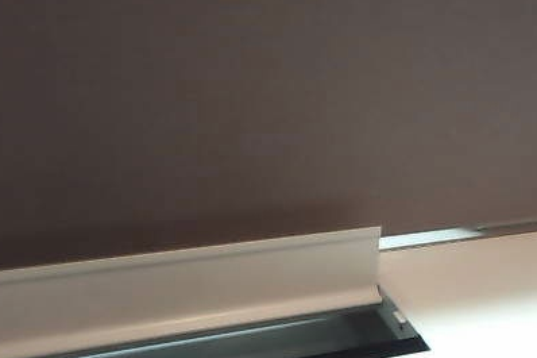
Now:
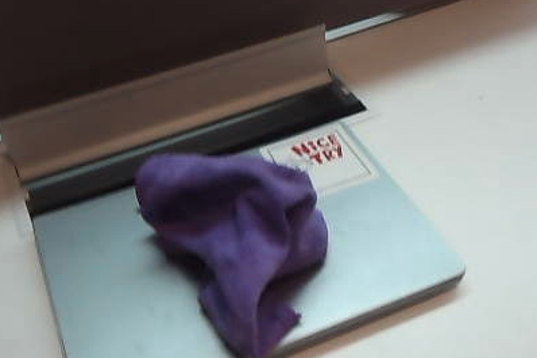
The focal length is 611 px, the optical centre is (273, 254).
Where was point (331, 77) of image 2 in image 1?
[380, 296]
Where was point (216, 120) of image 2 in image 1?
[209, 331]
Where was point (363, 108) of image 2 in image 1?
[425, 348]
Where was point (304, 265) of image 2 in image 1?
out of view
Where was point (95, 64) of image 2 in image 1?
[52, 229]
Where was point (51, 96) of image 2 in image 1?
out of view
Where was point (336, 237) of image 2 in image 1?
out of view
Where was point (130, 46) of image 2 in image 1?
[106, 213]
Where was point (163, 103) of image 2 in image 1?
[138, 296]
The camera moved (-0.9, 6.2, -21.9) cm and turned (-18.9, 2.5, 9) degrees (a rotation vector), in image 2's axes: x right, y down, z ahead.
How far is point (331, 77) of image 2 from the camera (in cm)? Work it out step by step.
Match in image 1: (380, 296)
Lens distortion: small
Corrected for the turn = (380, 296) rotated by (18.9, -2.5, -9) degrees = (345, 76)
Disparity in x = 345 − 331 = 14 px
Pixels from centre = 345 − 273 = 72 px
Depth = (focal length × move right − pixels from centre × move ahead) ÷ disparity = (611 × (-0.9) − 72 × (-21.9)) ÷ 14 = (-549.9 − (-1576.8)) ÷ 14 = 1026.9 ÷ 14 = 73.4 cm
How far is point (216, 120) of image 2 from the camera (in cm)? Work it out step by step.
Match in image 1: (209, 331)
Lens distortion: small
Corrected for the turn = (209, 331) rotated by (18.9, -2.5, -9) degrees = (178, 139)
Disparity in x = 178 − 216 = -38 px
Pixels from centre = 178 − 273 = -95 px
Depth = (focal length × move right − pixels from centre × move ahead) ÷ disparity = (611 × (-0.9) − (-95) × (-21.9)) ÷ (-38) = (-549.9 − 2080.5) ÷ (-38) = -2630.4 ÷ (-38) = 69.2 cm
